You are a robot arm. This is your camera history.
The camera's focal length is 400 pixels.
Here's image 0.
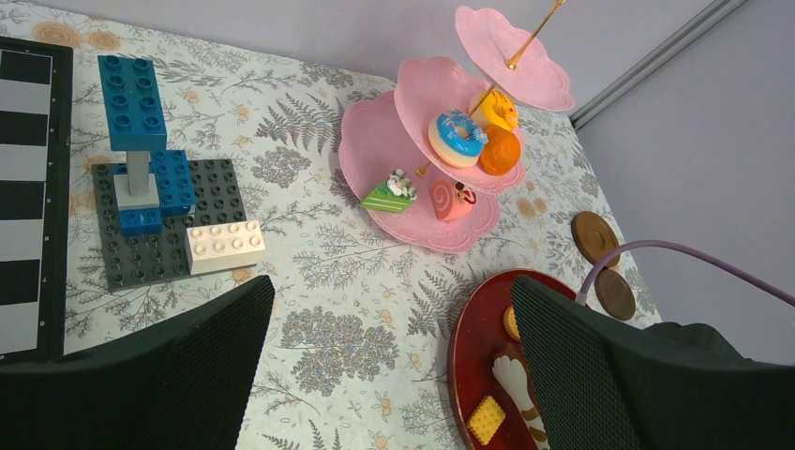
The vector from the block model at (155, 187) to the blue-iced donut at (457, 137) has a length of 30 centimeters.
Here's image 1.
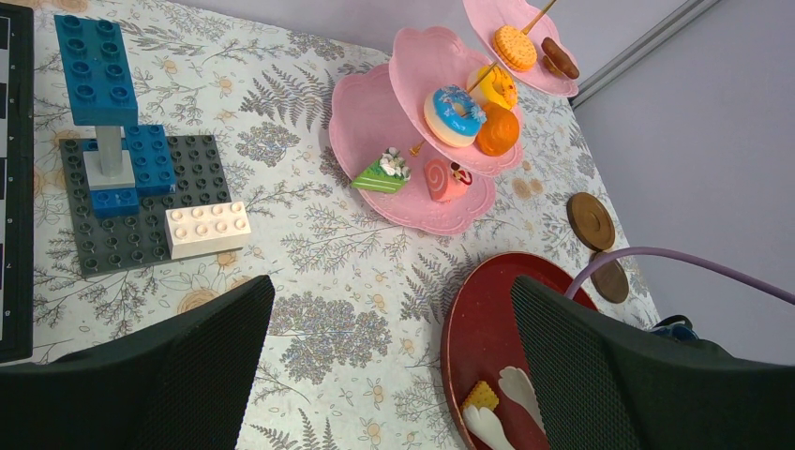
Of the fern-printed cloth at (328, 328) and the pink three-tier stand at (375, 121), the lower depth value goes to the fern-printed cloth.
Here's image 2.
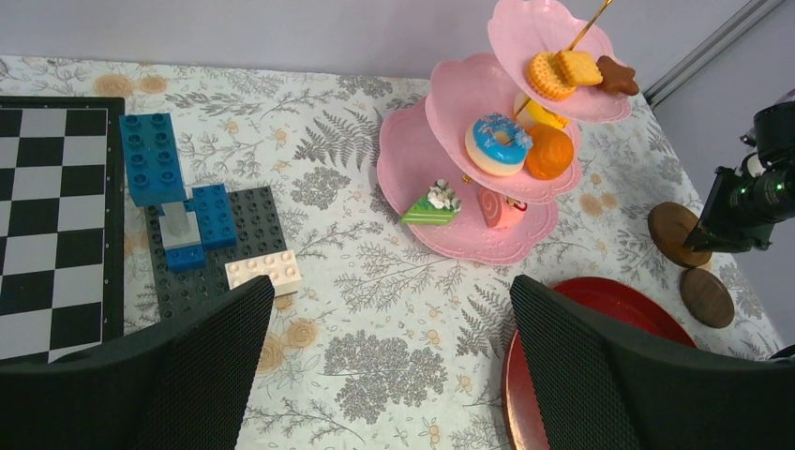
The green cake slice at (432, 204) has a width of 6 centimeters.
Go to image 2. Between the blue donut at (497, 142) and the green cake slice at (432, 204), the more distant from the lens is the green cake slice.
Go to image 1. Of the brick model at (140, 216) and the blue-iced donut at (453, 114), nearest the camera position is the brick model.
